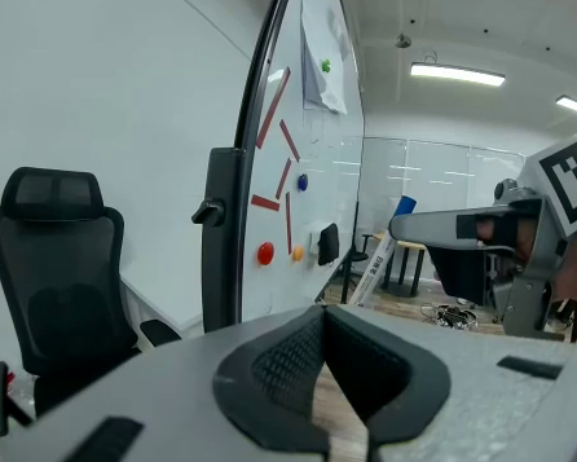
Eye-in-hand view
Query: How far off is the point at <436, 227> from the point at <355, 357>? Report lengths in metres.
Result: 0.122 metres
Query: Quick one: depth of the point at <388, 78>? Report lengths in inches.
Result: 96.3 inches
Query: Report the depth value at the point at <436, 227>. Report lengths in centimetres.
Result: 13.2 centimetres
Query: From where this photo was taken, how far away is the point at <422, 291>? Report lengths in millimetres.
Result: 2473 millimetres
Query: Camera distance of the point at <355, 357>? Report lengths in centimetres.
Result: 7.8 centimetres
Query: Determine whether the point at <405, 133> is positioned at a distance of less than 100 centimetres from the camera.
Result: no
